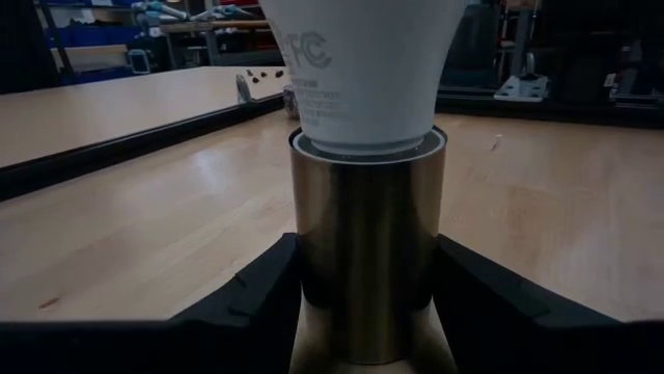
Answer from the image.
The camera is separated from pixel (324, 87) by 7.0 cm.
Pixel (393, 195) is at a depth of 7.6 cm.
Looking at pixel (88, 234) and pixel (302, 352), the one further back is pixel (88, 234).
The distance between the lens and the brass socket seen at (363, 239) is 8.2 cm.
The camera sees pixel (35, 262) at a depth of 17.4 cm.
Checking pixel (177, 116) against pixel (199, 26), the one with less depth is pixel (177, 116).
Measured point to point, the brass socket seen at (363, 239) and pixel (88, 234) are 19.4 cm apart.
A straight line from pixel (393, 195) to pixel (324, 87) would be 2.8 cm long.
